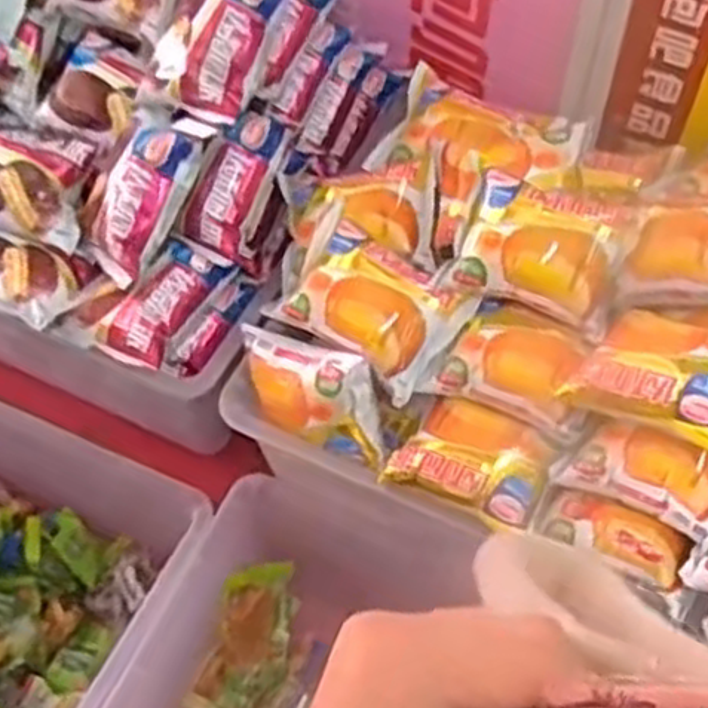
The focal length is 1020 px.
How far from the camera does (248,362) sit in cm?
59.9

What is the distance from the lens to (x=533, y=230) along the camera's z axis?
533 mm

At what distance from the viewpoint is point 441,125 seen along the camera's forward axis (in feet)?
2.052

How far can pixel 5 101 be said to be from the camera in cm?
66.3

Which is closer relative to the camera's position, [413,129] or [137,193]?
[137,193]

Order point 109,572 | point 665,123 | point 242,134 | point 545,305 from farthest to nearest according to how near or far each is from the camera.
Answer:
point 109,572 > point 665,123 > point 242,134 > point 545,305

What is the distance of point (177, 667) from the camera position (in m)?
0.643

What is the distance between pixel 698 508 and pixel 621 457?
46 mm

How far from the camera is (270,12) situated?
59.2cm

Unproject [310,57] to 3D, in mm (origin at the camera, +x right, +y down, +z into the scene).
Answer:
(-26, -180, 643)

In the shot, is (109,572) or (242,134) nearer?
(242,134)

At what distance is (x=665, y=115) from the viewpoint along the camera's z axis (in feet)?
2.148

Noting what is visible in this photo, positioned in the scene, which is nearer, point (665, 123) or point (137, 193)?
point (137, 193)

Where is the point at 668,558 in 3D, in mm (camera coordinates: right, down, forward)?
(164, 107, 521)

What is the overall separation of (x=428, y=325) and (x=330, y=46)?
7.91 inches

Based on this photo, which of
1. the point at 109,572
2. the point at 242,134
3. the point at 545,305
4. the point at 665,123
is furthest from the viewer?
the point at 109,572

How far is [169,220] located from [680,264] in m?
0.285

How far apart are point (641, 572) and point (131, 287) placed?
12.74 inches

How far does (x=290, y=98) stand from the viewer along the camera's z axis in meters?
0.641

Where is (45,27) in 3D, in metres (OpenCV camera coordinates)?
(-0.192, -0.203, 0.667)

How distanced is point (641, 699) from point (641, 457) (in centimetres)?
28.5

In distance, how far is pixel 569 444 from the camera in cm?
53.8

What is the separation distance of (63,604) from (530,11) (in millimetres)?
507
